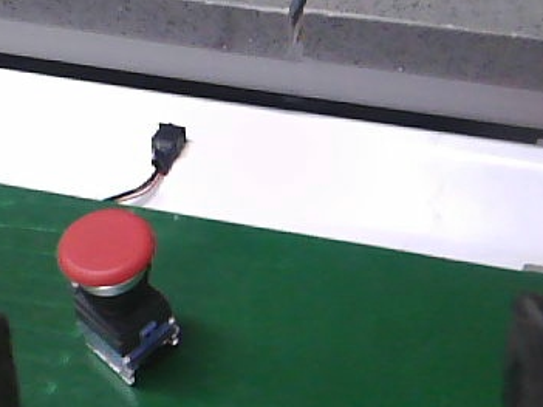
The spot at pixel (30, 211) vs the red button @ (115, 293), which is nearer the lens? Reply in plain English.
Of the two, the spot at pixel (30, 211) and the red button @ (115, 293), the one nearest the camera is the red button @ (115, 293).

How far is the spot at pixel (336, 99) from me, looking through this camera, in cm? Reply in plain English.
The distance from the camera to the spot at pixel (336, 99) is 56.2 cm.

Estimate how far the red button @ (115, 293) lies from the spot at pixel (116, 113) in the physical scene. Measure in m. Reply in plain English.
The actual distance between the spot at pixel (116, 113) and the red button @ (115, 293) is close to 0.293 m.

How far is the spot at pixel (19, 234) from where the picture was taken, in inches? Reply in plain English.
The distance from the camera to the spot at pixel (19, 234) is 15.5 in.

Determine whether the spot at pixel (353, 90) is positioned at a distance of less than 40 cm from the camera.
Nope.

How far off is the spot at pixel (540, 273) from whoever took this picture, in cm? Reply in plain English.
The spot at pixel (540, 273) is at a depth of 37.6 cm.

